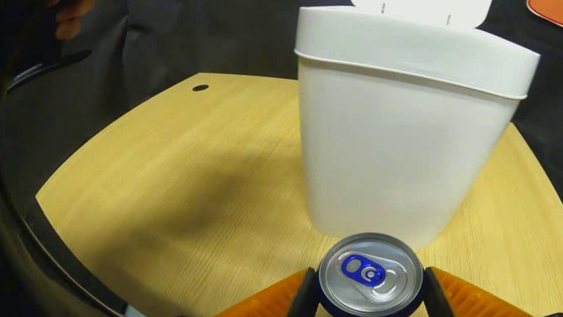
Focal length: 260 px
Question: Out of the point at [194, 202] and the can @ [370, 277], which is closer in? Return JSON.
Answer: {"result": "can @ [370, 277]"}

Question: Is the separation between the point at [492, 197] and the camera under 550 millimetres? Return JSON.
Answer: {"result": true}

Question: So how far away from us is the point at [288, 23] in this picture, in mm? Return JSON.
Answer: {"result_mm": 626}

